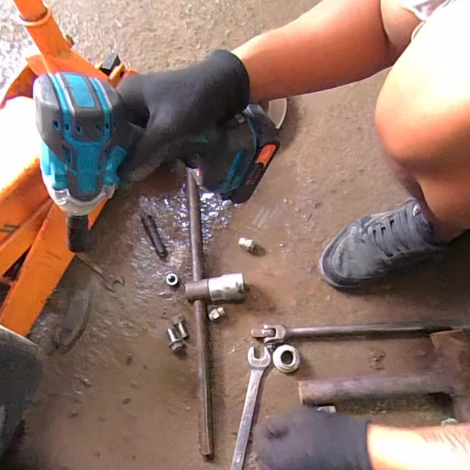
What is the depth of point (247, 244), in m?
0.581
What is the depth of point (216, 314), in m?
0.535
